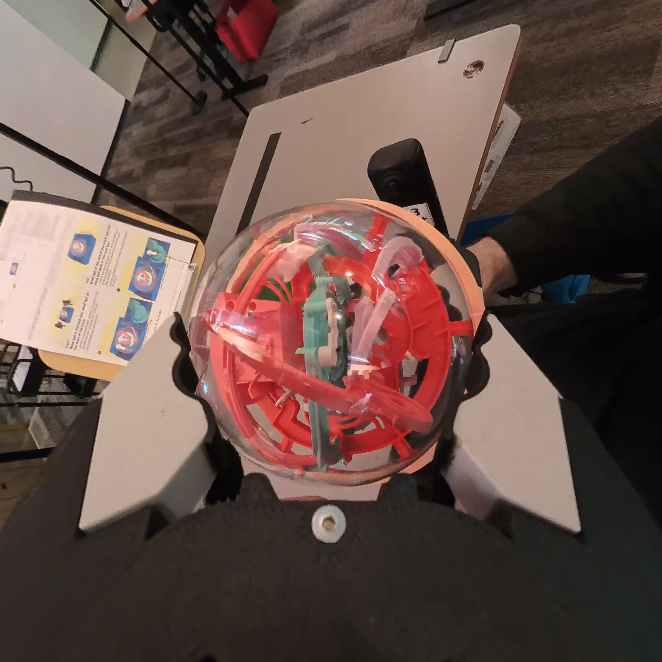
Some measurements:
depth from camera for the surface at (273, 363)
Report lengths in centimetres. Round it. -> The depth is 11 cm.
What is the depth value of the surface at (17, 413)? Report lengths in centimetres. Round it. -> It's roughly 361 cm from the lens.
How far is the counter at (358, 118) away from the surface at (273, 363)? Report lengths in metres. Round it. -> The distance is about 0.75 m.
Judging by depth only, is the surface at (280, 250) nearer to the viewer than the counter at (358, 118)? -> yes
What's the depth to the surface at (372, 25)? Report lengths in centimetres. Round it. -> Approximately 169 cm.
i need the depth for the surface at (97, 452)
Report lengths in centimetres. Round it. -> About 6 cm from the camera.
